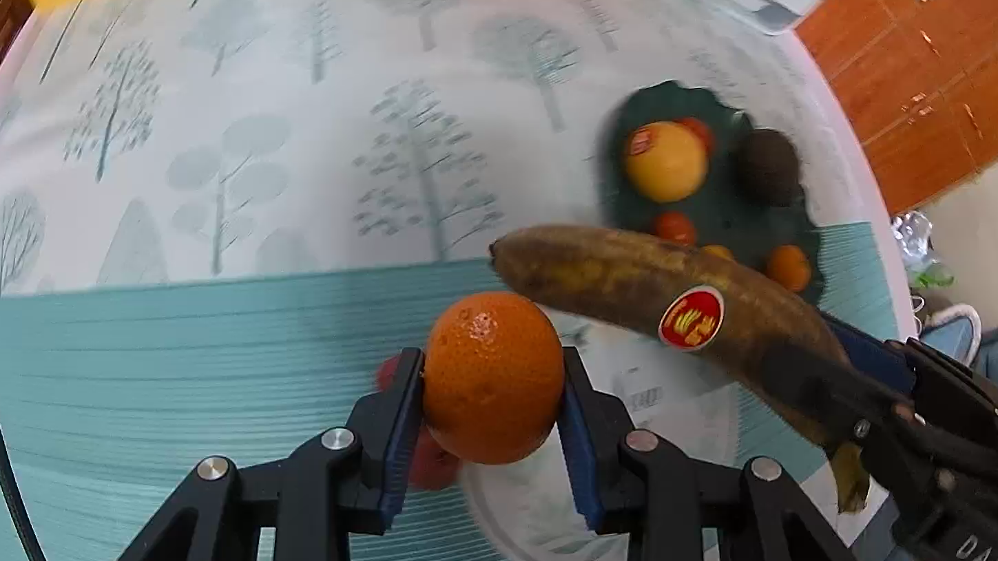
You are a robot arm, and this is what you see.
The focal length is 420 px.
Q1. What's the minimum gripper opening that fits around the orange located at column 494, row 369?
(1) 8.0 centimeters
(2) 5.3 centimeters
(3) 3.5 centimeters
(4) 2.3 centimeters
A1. 3

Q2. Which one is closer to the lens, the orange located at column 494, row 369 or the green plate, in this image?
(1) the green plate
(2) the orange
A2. 2

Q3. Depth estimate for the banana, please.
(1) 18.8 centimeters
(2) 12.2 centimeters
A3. 2

